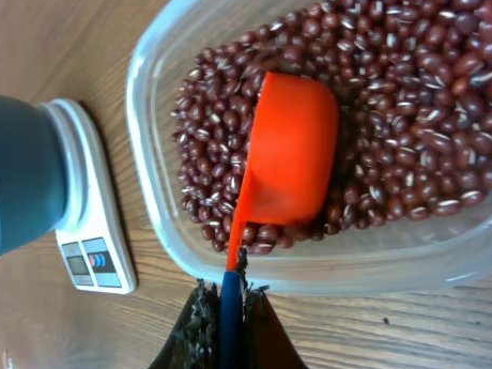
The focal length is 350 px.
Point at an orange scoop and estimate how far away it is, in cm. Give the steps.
Position in the image: (293, 137)
Edges: (246, 170), (327, 187)
Size in the image = √((327 - 246)² + (187 - 170)²) = 83 px
True size ≈ 3.1 cm
Distance = focal length × true size / size in the image = 350 × 3.1 / 83 = 13.1 cm
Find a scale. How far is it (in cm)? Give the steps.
Position in the image: (89, 235)
Edges: (55, 99), (104, 291)
Size in the image = √((104 - 55)² + (291 - 99)²) = 198 px
True size ≈ 21.3 cm
Distance = focal length × true size / size in the image = 350 × 21.3 / 198 = 37.7 cm
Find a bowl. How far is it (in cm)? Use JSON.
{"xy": [436, 252], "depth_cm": 8.6}
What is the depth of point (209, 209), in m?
0.160
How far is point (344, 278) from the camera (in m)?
0.102
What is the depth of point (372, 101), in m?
0.131
